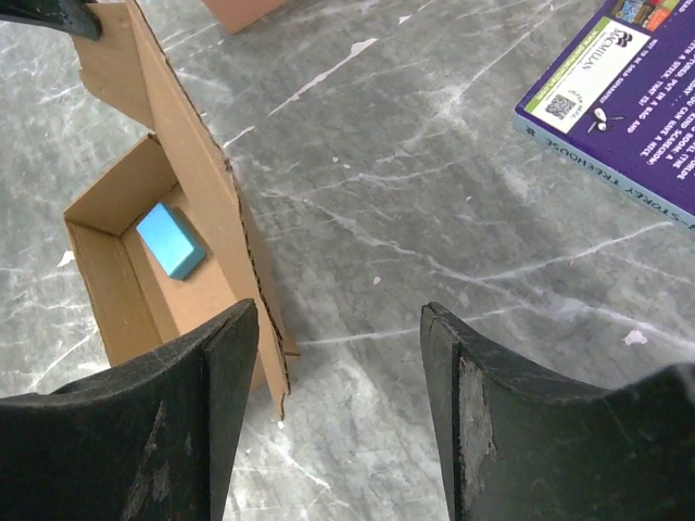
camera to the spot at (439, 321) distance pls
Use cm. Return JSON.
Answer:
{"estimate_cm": 12.4}
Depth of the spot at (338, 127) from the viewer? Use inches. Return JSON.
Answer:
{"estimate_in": 12.1}
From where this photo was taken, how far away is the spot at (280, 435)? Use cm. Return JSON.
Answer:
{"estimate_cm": 26.3}
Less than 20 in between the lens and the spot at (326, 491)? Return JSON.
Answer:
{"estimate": true}
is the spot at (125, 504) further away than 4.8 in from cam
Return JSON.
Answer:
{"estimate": false}
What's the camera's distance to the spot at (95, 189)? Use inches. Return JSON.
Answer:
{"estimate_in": 12.1}
